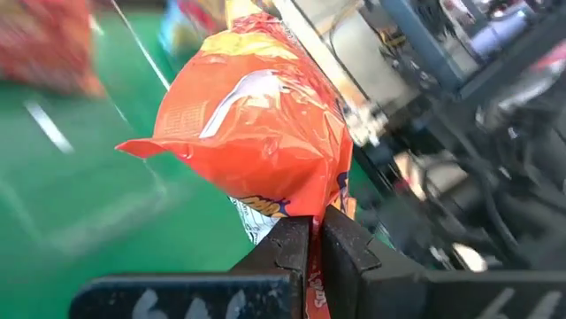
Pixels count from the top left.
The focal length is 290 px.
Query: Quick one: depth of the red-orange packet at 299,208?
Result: Around 9.1 cm
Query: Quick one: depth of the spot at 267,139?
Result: Around 8.2 cm
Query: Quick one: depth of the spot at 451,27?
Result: Around 83.9 cm
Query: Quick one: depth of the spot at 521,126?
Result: Around 30.2 cm
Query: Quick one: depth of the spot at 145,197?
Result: Around 26.5 cm
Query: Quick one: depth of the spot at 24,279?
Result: Around 19.4 cm
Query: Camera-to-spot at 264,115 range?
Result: Around 8.6 cm
